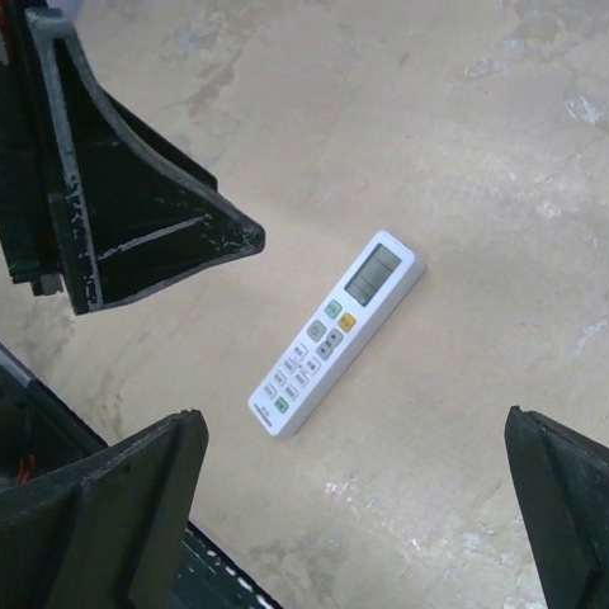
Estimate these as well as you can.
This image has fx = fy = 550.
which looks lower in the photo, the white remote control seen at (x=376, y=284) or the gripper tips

the gripper tips

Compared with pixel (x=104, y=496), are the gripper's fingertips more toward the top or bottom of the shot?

top

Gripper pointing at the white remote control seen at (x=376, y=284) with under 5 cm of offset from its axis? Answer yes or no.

no

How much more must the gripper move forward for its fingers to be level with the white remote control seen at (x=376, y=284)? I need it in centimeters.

17 cm

